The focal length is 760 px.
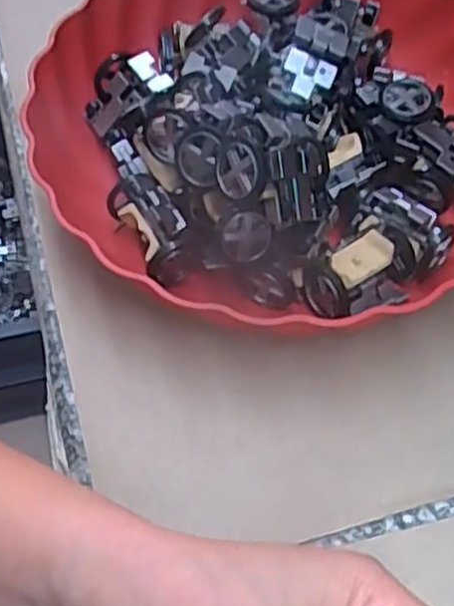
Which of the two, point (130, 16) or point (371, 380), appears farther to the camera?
point (130, 16)

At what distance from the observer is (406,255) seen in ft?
1.19

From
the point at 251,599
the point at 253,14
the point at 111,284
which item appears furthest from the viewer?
the point at 253,14

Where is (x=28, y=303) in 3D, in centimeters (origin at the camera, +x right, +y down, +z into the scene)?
(-27.0, 0.2, 104.7)

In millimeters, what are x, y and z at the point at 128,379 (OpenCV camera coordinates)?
(-45, 35, 349)

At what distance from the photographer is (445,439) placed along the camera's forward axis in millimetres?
327

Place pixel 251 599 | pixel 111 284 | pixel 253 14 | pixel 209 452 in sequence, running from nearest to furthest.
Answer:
pixel 251 599, pixel 209 452, pixel 111 284, pixel 253 14

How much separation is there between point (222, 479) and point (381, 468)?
6.7 cm

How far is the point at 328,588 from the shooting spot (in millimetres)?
227

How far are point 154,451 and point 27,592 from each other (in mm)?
94

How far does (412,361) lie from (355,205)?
0.08 meters

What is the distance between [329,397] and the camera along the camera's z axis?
0.33 metres

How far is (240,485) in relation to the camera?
12.40 inches

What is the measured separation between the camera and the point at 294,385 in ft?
1.09

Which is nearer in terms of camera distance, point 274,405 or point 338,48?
point 274,405

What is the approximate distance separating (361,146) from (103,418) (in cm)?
18.3

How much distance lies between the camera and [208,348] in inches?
13.83

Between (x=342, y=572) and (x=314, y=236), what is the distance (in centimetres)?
15.9

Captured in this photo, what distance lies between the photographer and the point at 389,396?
13.10 inches

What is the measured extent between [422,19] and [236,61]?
11.0cm

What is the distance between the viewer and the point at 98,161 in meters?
0.42

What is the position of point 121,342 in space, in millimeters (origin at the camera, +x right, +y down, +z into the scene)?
(-49, 19, 358)
